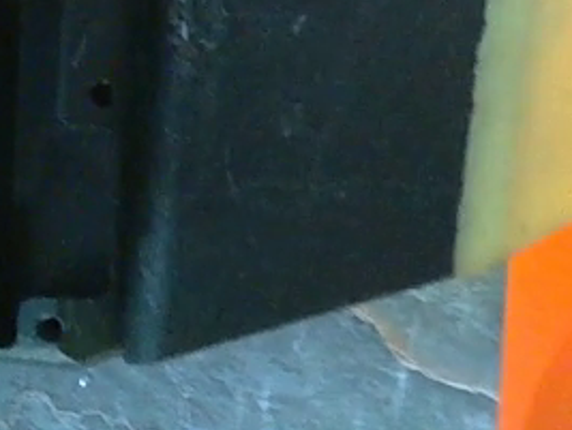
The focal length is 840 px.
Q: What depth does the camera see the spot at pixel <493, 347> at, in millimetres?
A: 123 mm
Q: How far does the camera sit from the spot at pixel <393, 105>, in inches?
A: 3.2 in
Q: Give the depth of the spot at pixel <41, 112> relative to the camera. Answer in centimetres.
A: 8.9 cm
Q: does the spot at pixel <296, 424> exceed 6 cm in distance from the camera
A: Yes
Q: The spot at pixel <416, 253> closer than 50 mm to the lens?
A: No
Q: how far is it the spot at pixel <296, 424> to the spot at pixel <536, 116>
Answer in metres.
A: 0.082 m
